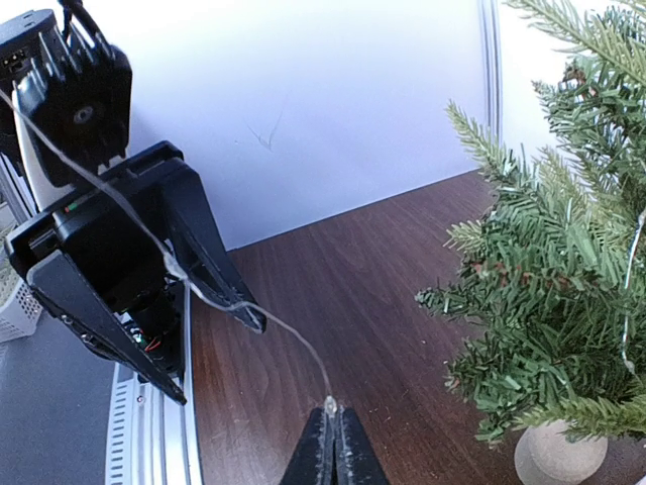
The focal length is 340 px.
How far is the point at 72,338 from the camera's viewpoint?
470 millimetres

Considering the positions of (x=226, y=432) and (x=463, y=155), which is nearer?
(x=226, y=432)

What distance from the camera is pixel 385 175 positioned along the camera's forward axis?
0.702 m

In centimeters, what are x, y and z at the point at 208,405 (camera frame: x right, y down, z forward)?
(-13.9, 19.2, 35.0)

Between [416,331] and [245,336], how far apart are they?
0.219 meters

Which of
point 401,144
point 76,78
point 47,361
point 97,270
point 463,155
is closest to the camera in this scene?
point 76,78

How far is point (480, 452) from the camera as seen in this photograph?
0.836 feet

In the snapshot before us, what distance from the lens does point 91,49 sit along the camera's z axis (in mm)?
66

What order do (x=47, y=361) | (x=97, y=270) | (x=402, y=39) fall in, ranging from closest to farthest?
(x=97, y=270)
(x=47, y=361)
(x=402, y=39)

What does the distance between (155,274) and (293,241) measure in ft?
1.391

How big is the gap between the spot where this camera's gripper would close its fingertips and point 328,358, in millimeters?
304

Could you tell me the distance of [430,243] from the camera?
1.721ft

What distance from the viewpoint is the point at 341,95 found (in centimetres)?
58.9

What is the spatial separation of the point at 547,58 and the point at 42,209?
75.3cm

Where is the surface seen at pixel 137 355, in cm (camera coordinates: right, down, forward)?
(-7.1, 4.3, 11.0)

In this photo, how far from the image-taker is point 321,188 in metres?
0.668

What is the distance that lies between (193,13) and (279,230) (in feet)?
1.435

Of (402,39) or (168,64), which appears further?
(402,39)

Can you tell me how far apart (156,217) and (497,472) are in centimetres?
33.3

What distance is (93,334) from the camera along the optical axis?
0.106 metres

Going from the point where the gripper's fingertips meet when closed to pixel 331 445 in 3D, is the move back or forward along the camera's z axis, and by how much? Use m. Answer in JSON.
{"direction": "back", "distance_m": 0.019}

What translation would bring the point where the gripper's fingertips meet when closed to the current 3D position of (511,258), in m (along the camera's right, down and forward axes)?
(0.074, -0.047, 0.035)

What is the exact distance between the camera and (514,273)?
4.74 inches

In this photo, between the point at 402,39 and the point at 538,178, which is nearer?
the point at 538,178

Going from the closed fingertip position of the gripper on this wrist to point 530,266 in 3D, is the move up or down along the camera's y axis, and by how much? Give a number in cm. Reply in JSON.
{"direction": "up", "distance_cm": 4.4}

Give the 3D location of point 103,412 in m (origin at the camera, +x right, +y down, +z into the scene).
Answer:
(-0.298, 0.228, 0.346)

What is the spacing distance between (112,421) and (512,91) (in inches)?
36.48
